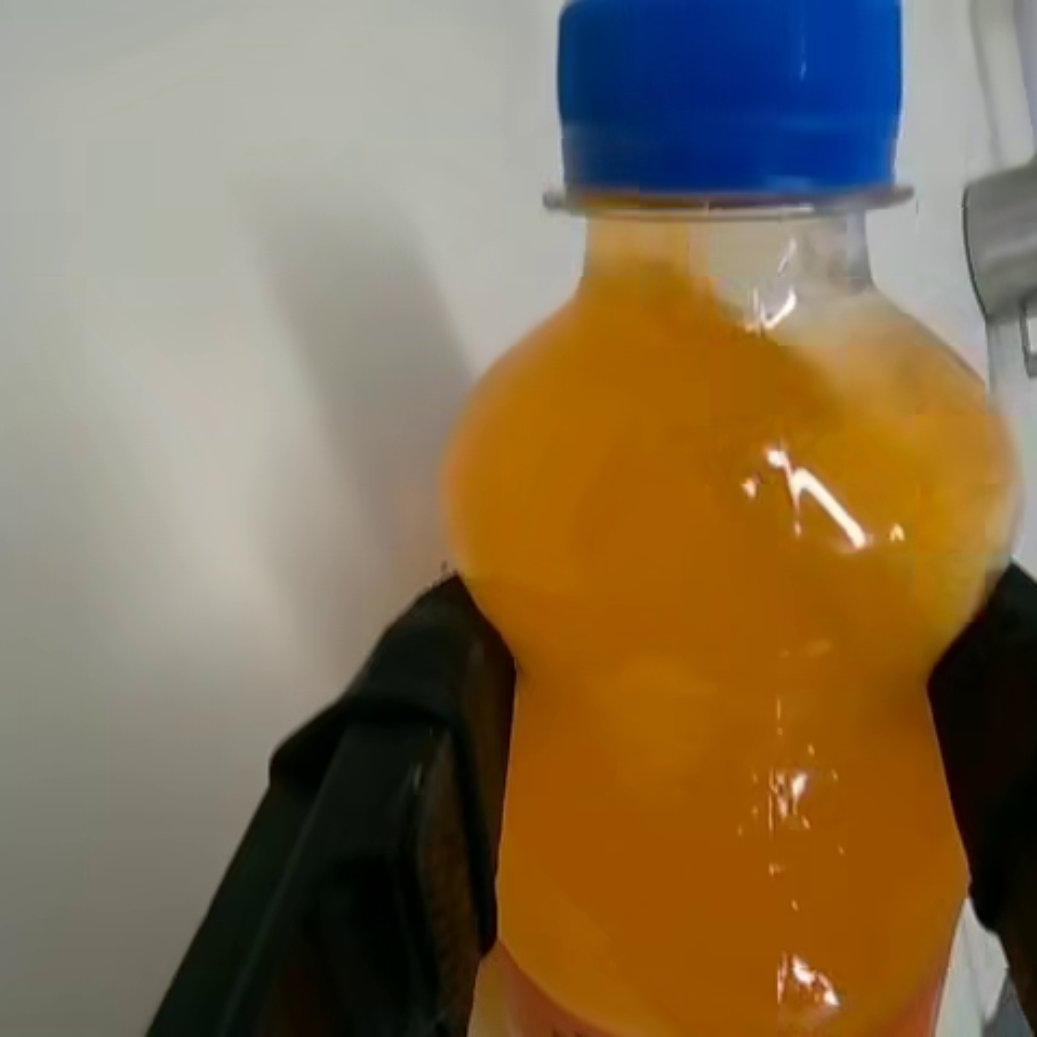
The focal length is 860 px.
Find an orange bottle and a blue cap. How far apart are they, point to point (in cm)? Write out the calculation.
Orange bottle: at (733, 485), depth: about 7.2 cm
Blue cap: at (685, 96), depth: about 6.5 cm
Offset in the image plane: about 3.0 cm
Depth offset = 7.2 - 6.5 = 0.7 cm
Straight-line distance = sqrt(offset in the image plane^2 + depth offset^2) = sqrt(3.0^2 + 0.7^2) = 3.1 cm
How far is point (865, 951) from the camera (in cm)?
9.4
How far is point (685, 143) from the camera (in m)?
0.067
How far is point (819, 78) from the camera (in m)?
0.065
